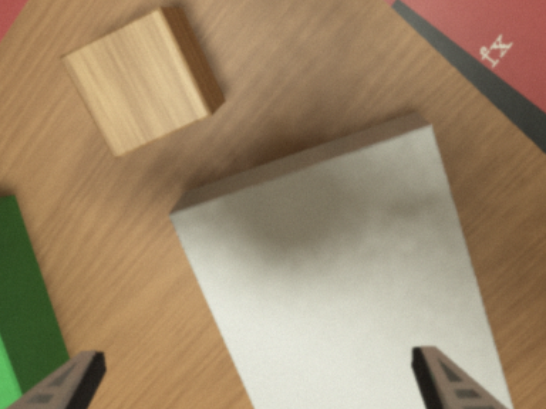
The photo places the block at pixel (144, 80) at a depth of 0.205 m.
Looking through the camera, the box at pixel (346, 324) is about 0.240 m away.
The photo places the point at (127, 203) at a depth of 0.263 m.
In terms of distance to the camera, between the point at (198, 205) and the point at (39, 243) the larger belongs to the point at (39, 243).
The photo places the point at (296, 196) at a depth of 0.224 m.
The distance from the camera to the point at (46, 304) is 0.274 m.
